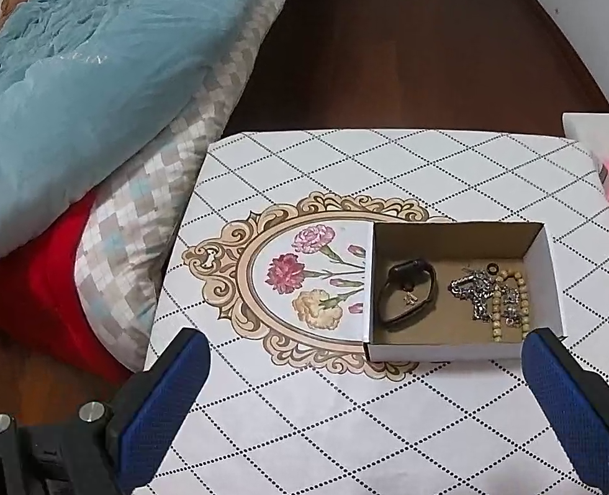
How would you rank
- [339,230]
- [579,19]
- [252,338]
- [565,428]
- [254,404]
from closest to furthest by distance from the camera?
1. [565,428]
2. [254,404]
3. [252,338]
4. [339,230]
5. [579,19]

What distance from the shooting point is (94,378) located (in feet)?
2.864

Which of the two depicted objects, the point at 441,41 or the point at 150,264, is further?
the point at 441,41

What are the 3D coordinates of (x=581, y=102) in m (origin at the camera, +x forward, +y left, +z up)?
(1.068, -1.018, 0.533)

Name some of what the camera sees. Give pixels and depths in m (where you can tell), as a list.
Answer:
- blue quilt (69, 96): 0.430 m
- silver chain (476, 295)
- diamond-pattern cloth (336, 444): 0.331 m
- open cardboard box (464, 351): 0.309 m
- beige bead bracelet (513, 304)
- black bangle (409, 302)

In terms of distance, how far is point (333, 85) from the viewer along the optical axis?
127.2 cm

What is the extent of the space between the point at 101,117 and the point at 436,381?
1.702 ft

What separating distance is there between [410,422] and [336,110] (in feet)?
3.528

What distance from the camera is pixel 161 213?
0.522 meters

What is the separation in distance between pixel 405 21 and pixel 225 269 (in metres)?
1.528

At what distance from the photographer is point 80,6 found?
915mm

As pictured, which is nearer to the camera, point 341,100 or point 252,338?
point 252,338

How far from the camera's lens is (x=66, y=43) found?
0.718 m

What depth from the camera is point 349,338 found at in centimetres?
38.1

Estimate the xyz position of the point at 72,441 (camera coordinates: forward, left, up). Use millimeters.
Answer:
(64, 52, -42)

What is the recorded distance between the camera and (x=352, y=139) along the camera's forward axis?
0.514m

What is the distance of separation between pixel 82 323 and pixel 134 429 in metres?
0.491

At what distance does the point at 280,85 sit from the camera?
1.315 meters
